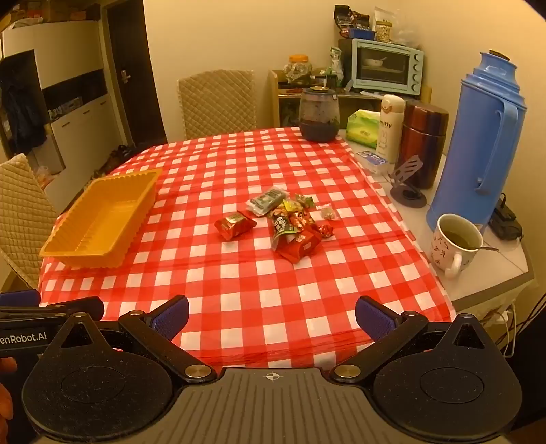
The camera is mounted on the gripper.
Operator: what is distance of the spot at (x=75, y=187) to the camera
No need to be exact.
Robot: about 197 cm
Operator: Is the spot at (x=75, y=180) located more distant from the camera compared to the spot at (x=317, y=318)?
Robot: yes
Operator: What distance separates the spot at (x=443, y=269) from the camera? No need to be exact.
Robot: about 34 cm
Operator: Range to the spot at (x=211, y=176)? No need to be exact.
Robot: about 61 cm
